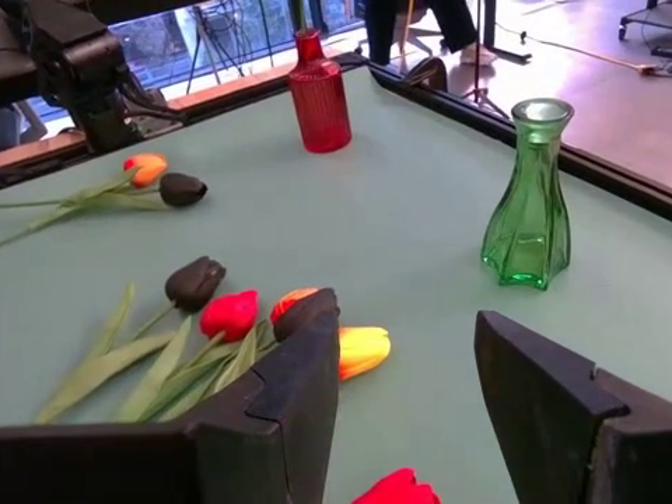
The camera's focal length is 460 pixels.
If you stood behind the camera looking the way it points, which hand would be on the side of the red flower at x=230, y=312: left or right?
Left.
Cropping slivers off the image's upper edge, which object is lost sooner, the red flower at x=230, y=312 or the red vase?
The red vase.
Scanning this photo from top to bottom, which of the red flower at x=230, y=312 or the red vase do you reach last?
The red flower.
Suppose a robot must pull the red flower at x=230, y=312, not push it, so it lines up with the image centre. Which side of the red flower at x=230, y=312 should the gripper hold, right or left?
Right.
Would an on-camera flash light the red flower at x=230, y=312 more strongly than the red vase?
Yes.
